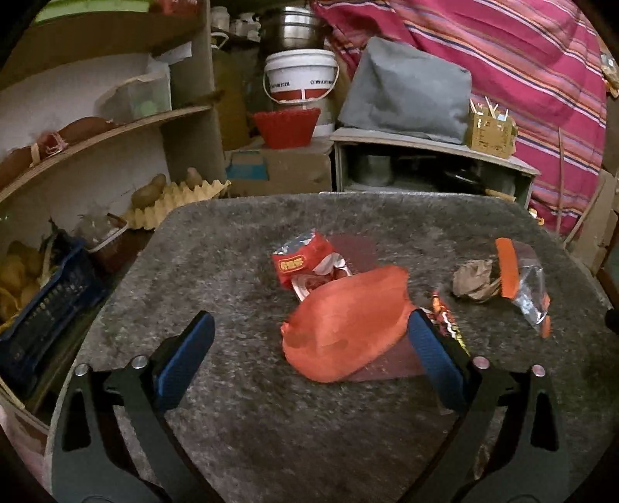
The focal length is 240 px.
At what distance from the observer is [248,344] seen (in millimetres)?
188

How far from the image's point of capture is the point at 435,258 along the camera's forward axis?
0.263 metres

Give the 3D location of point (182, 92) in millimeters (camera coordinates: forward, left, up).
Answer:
(564, 406, 494)

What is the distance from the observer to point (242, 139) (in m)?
0.806

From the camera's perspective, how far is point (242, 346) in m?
0.187

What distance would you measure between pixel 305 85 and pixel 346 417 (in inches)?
37.33

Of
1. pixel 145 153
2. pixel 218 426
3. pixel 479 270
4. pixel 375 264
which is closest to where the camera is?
pixel 218 426

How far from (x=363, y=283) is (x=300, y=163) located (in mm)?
560

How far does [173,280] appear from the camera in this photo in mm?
254

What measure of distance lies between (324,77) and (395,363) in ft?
3.103

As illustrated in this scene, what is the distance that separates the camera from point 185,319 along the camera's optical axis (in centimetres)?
20.9

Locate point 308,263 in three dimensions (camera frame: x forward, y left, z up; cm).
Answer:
(17.4, 0.1, -1.2)

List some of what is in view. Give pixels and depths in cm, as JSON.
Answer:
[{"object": "printed wrapper", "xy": [445, 315], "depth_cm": 16.4}, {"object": "grey-carpeted table", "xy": [248, 418], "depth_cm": 13.4}]

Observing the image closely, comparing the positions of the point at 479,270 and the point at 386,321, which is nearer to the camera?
the point at 386,321

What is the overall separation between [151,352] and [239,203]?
10.94 inches

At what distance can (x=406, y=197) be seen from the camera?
385 mm

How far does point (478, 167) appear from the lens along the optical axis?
0.741m

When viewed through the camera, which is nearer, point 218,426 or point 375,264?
point 218,426
